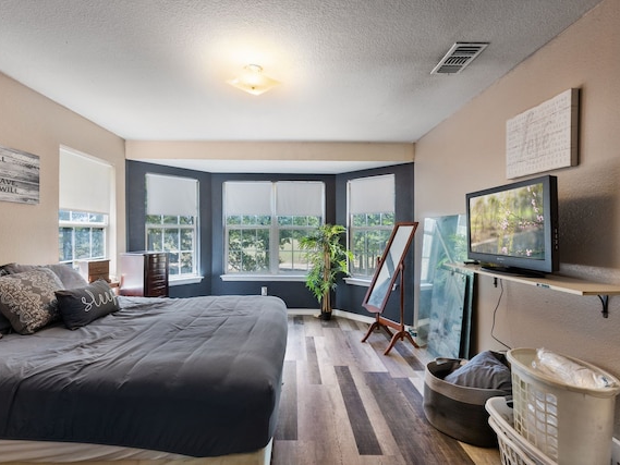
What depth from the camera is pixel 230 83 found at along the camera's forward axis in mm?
2277

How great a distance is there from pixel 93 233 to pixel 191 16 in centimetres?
284

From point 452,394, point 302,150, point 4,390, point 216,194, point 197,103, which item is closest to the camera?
point 4,390

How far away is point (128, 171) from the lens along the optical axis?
397 cm

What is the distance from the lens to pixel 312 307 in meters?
4.95

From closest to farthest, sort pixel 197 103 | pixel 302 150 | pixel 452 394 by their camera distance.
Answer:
pixel 452 394 < pixel 197 103 < pixel 302 150

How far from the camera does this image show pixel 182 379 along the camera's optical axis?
4.17 ft

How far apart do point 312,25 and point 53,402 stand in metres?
2.26

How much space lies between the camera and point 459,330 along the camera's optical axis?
2.87m

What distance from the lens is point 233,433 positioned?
121cm

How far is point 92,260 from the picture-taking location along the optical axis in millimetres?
3272

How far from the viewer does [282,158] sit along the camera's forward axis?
4.09m

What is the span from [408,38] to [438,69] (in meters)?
0.48

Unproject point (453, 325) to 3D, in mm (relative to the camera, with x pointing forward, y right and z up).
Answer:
(2973, 1359, -879)

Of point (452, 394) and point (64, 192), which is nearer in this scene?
point (452, 394)

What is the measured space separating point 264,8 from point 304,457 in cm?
253

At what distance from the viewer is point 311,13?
1714 millimetres

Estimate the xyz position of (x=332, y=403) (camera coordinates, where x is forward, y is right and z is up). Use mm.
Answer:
(2338, 169, -1297)

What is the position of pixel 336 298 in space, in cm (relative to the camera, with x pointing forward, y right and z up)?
(495, 41, -107)

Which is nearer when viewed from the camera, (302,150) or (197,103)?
(197,103)

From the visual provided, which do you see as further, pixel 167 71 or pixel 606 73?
pixel 167 71

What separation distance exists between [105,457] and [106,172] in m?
3.35

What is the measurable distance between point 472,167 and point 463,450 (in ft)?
7.18
